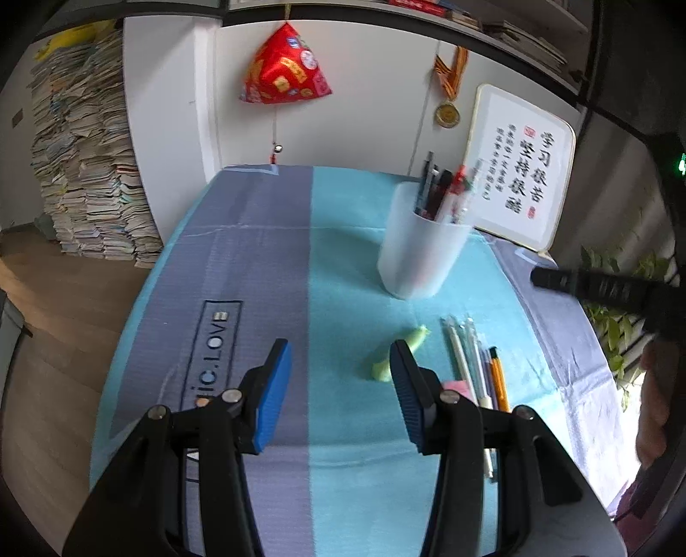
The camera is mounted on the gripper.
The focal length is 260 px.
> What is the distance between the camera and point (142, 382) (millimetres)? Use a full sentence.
Measured from the camera, point (142, 382) is 156 millimetres away.
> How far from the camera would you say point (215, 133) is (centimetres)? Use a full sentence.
The estimated depth of point (215, 133) from the camera is 54.5 centimetres.
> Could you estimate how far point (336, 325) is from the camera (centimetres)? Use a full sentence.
The range from the camera to point (336, 325) is 22.5 centimetres.
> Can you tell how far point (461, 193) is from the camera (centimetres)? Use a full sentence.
Point (461, 193) is at a depth of 20.8 centimetres.
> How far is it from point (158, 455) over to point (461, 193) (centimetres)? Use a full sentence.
Going straight from point (158, 455) to point (461, 193) covers 25.7 centimetres.
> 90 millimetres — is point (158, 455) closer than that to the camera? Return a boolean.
true
